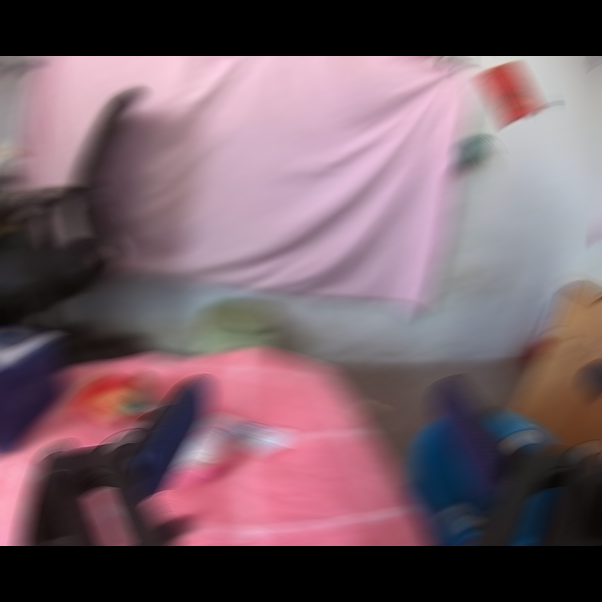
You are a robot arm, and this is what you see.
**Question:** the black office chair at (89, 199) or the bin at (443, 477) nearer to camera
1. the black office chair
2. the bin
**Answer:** 2

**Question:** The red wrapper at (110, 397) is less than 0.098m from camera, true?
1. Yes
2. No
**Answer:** 2

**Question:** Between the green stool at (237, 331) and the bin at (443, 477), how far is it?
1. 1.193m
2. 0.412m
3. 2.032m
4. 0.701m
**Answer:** 4

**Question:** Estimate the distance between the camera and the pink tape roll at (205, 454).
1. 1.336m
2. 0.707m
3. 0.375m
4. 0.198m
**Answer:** 4

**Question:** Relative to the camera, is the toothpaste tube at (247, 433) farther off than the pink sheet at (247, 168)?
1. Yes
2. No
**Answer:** 2

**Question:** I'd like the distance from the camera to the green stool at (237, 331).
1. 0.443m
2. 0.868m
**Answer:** 2

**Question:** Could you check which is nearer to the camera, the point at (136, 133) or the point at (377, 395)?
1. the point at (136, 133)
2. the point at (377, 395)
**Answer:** 1

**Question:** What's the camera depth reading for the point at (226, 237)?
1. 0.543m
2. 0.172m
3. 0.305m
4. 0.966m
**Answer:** 4

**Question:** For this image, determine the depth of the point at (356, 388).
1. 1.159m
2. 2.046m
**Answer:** 1

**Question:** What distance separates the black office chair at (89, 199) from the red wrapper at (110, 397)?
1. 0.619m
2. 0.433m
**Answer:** 1

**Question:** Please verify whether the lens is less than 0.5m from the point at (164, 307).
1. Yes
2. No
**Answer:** 2

